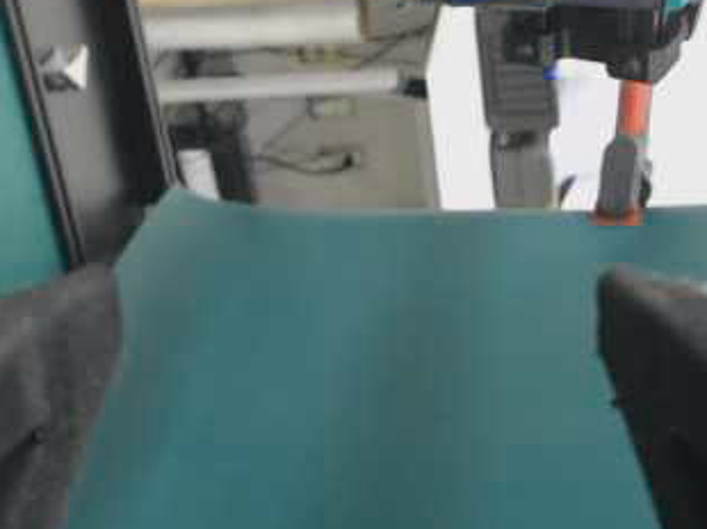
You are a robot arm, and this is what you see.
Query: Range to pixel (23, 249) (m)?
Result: Around 0.740m
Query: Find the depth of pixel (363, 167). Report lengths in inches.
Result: Around 83.6in
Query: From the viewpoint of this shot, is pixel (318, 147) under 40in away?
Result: No
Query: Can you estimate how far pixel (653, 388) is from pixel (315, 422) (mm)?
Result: Around 574mm
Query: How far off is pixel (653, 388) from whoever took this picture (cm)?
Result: Around 14.2cm
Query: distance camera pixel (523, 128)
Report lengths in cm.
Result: Around 205.6cm
